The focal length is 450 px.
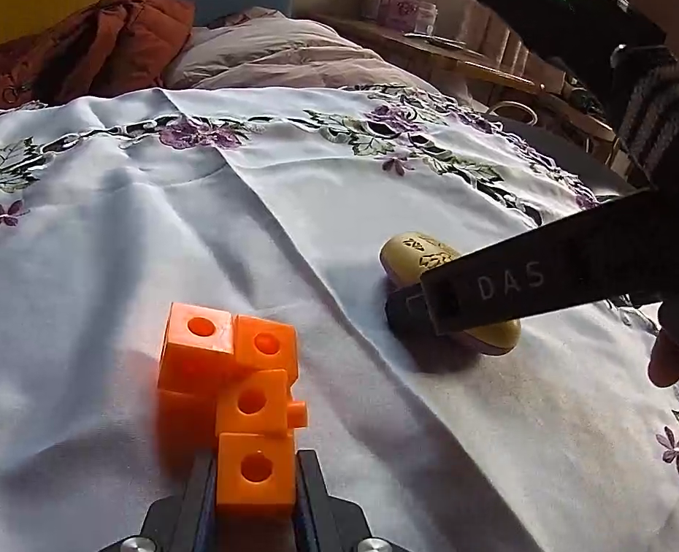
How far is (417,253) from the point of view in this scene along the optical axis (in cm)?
19.7

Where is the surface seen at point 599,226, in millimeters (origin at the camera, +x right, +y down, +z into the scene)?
(56, -12, 84)

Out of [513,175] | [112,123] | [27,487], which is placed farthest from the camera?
[513,175]

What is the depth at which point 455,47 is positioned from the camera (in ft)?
3.574

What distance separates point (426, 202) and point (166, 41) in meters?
0.491

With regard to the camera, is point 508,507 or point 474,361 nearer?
point 508,507

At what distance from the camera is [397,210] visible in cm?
27.6

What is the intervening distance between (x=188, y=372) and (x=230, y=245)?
0.320 feet

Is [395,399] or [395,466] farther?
[395,399]

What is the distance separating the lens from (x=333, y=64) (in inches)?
22.94

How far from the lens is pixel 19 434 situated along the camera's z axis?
100 mm

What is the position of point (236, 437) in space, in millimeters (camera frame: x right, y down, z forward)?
(-25, 40, 104)

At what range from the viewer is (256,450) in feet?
0.335

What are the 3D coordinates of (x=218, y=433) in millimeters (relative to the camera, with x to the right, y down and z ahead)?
(-30, 39, 105)

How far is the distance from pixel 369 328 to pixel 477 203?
18.3 cm

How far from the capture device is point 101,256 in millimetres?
173

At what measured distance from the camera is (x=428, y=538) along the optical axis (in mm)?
111

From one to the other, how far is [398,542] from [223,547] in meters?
0.048

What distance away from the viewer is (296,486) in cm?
9.9

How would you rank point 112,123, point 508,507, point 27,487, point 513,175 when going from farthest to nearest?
point 513,175 → point 112,123 → point 508,507 → point 27,487

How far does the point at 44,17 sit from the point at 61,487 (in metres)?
0.884

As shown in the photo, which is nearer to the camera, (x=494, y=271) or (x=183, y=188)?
(x=494, y=271)

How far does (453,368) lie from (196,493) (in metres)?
0.119
